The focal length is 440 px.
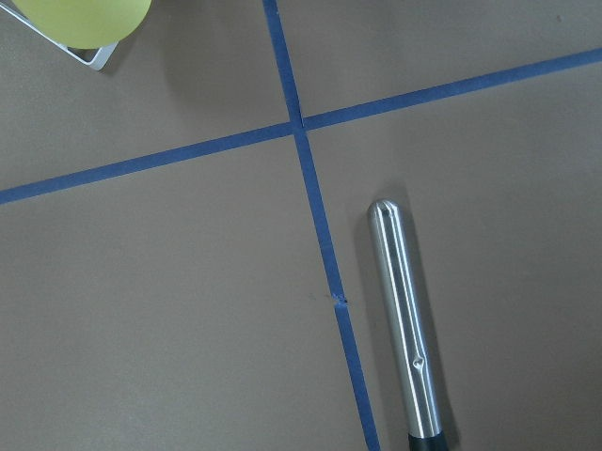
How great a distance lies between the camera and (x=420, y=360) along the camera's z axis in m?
0.322

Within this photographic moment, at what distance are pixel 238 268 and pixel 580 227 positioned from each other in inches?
10.27

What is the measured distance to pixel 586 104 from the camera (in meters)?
0.324

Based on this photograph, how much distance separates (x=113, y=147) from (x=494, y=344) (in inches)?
12.83

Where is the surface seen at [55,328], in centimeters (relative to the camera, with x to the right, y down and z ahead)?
(-19.1, 7.8, 33.8)

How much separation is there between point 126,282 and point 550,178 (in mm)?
331

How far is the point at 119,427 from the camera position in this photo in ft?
1.120

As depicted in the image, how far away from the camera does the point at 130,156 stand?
330mm

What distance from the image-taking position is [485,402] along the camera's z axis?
337mm

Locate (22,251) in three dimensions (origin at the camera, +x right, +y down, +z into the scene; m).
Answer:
(-0.214, 0.018, 0.335)

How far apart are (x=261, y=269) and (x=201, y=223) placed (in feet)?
0.189

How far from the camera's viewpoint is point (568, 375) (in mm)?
335

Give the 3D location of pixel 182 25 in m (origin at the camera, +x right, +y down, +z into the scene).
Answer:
(-0.089, -0.150, 0.324)

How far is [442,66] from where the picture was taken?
0.324 m

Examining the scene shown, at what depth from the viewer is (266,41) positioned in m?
0.325

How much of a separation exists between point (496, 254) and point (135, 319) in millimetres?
279

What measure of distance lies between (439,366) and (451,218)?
0.375 ft

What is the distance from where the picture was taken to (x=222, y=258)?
33.4 cm
